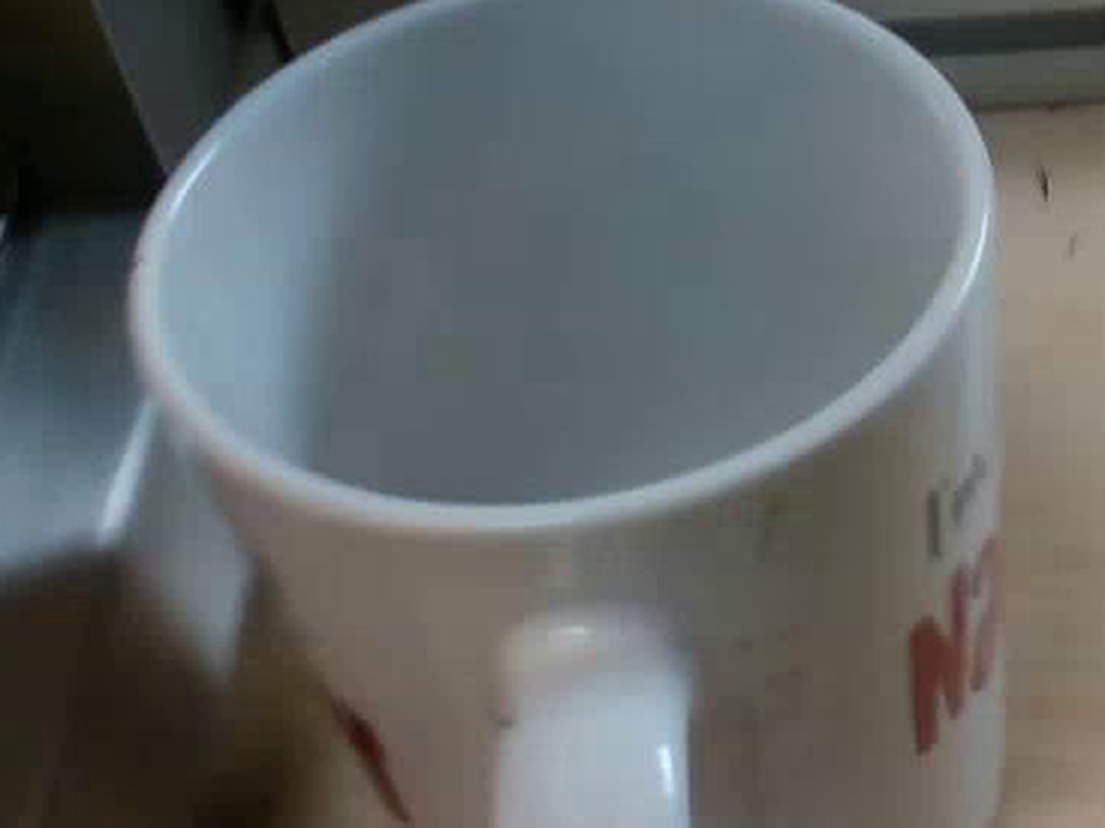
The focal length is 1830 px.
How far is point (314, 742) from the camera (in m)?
0.256
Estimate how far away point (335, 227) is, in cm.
19.8
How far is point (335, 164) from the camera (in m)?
0.197
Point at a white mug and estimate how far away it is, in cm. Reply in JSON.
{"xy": [561, 317], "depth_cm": 22.6}
